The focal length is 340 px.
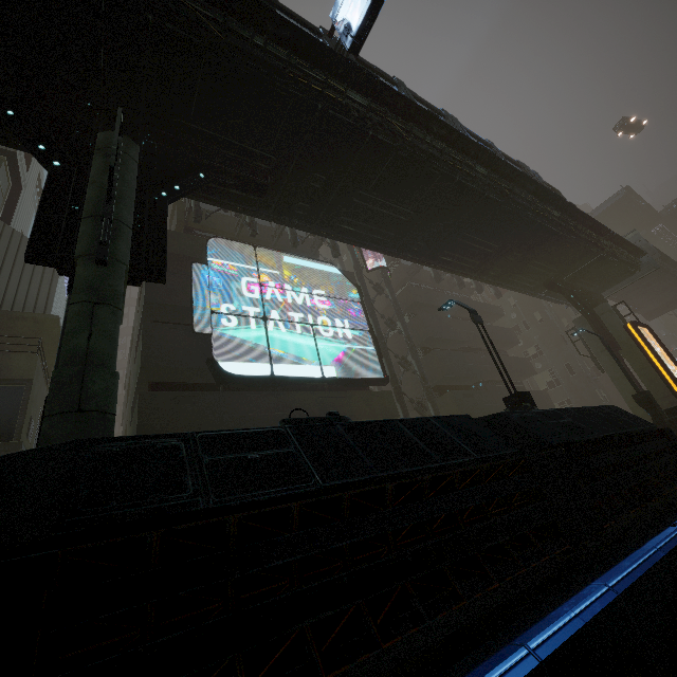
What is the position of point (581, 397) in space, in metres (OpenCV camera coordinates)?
(22.41, 5.42, 31.25)

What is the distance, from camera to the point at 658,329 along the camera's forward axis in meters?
63.2

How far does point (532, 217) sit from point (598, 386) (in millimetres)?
24272

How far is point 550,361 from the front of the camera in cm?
3325

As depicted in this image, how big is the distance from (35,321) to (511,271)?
24.1 meters

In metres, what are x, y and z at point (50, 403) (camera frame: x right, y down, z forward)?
(-3.67, 0.83, 4.30)

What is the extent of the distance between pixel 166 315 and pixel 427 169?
1231cm

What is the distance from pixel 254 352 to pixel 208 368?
6.75 feet

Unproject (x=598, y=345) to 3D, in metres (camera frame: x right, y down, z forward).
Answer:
(16.31, 0.43, 21.27)

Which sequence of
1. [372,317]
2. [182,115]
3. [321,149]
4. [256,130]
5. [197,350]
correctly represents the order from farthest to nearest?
1. [372,317]
2. [197,350]
3. [321,149]
4. [256,130]
5. [182,115]

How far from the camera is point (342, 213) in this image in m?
12.9

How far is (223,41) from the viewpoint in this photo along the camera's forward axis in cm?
782

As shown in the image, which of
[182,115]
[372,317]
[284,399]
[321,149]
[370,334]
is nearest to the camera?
[182,115]

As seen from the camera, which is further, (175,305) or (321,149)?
(175,305)

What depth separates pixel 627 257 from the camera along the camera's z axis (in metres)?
21.7

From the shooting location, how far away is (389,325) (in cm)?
2248

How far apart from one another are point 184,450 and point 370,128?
10.9 meters

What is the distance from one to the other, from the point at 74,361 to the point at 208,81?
25.3 feet

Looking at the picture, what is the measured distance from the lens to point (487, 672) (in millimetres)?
2363

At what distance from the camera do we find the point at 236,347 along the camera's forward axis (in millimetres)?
14688

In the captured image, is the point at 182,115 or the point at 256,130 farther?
the point at 256,130

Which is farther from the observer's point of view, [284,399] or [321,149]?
[284,399]

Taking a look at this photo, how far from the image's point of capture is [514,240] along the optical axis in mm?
16875
